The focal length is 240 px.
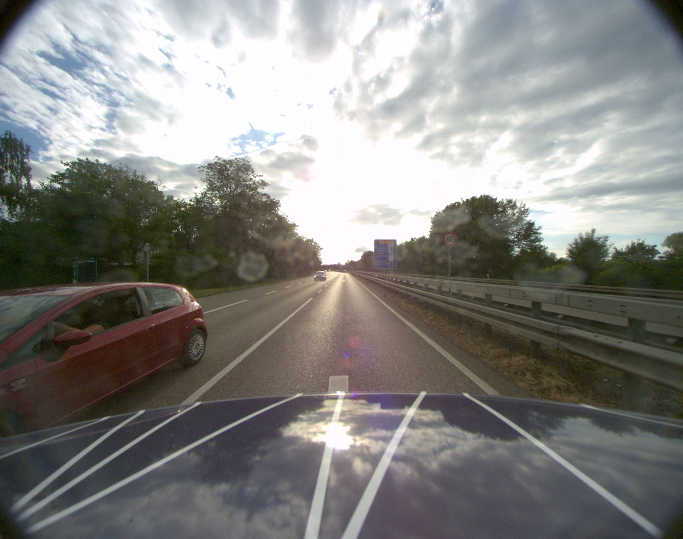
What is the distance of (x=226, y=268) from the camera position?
25.5 metres

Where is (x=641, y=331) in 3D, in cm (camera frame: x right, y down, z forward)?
(288, 57, 231)

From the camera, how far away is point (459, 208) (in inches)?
1418

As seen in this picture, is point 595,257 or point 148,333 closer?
point 148,333

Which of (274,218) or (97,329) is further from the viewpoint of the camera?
(274,218)

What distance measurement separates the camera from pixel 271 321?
26.5 ft

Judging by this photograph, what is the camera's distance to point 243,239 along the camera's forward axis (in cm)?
2898

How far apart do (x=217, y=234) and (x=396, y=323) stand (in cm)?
3026

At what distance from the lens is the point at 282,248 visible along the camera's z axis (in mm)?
43115

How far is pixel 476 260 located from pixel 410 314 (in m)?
29.5

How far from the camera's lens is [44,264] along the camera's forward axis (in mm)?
22089

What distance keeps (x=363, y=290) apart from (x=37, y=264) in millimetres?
29308

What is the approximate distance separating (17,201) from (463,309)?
1339 inches

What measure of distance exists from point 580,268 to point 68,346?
4215cm

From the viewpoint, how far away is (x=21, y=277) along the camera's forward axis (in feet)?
69.0

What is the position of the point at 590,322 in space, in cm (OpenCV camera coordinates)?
(288, 59, 279)

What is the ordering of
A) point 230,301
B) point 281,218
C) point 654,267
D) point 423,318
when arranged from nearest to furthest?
point 423,318 → point 230,301 → point 654,267 → point 281,218

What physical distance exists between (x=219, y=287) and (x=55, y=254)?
1522cm

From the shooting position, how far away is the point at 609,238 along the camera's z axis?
27492 millimetres

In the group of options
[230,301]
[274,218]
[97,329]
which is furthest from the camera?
[274,218]

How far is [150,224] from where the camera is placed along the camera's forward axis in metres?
35.3

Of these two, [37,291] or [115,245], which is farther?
[115,245]

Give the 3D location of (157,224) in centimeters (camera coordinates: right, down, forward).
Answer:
(-2687, -699, 3479)
